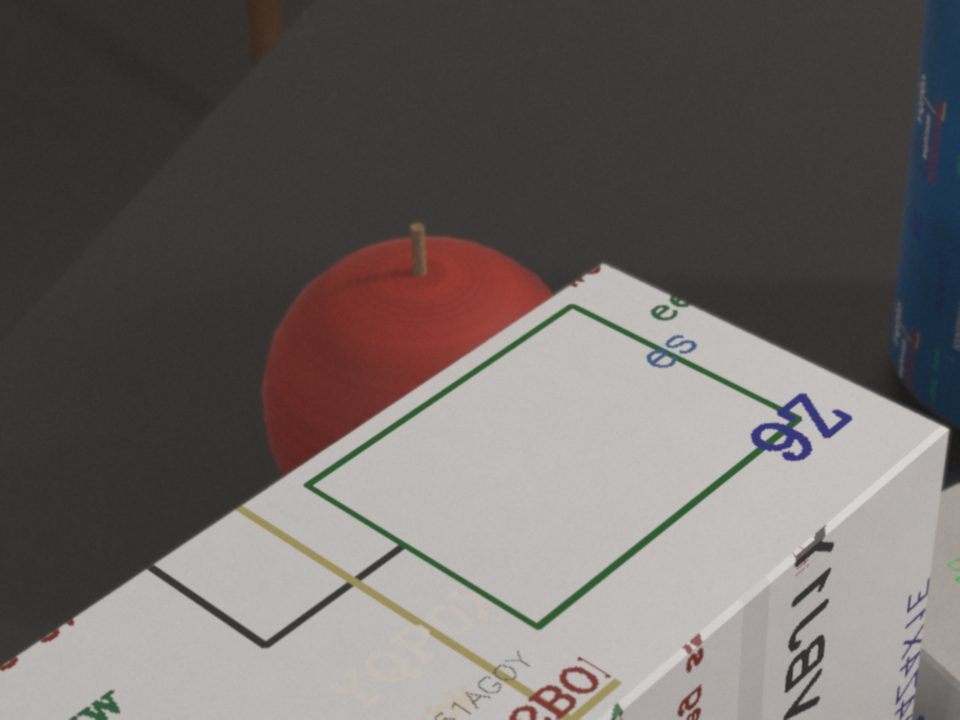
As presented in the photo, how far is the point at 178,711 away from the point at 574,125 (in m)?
0.318

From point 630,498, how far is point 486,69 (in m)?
0.307

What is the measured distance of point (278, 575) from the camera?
0.913 ft

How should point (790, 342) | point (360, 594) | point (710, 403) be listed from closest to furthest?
point (360, 594)
point (710, 403)
point (790, 342)

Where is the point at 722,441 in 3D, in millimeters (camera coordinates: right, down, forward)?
(33, 11, 297)

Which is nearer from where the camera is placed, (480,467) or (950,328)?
(480,467)

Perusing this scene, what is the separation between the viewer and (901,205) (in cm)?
52.0

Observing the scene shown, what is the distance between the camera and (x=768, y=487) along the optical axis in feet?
0.949

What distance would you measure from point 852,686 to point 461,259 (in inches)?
5.10

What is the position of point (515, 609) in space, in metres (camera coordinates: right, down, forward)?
(0.004, 0.031, 0.272)

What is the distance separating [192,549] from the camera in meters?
0.283

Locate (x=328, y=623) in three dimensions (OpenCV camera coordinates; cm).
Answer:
(-1.9, 3.3, 27.1)

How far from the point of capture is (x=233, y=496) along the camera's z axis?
44.2 centimetres

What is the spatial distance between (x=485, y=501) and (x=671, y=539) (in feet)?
0.084

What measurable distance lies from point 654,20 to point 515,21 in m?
0.038

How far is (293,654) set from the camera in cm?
26.7

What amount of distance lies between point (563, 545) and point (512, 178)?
263 millimetres

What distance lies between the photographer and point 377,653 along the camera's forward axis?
0.874ft

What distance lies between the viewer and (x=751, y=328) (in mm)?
483

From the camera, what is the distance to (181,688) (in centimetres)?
26.3

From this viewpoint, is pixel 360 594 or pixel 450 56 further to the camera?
pixel 450 56

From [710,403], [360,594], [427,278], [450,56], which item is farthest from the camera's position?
[450,56]
